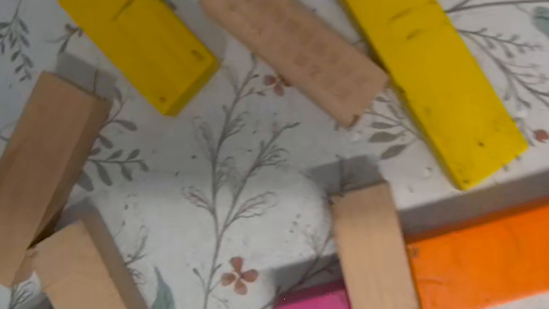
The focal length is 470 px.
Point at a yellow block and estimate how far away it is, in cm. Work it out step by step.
Location: (131, 23)
Opposite edges: (110, 60), (167, 6)
Apparent span = √((167 − 110)² + (60 − 6)²) = 79 px
True span ≈ 2.9 cm
Distance = focal length × true span / apparent span = 470 × 2.9 / 79 = 17.3 cm
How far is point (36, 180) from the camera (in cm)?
17.5
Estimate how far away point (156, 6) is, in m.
0.176
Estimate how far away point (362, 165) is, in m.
0.186
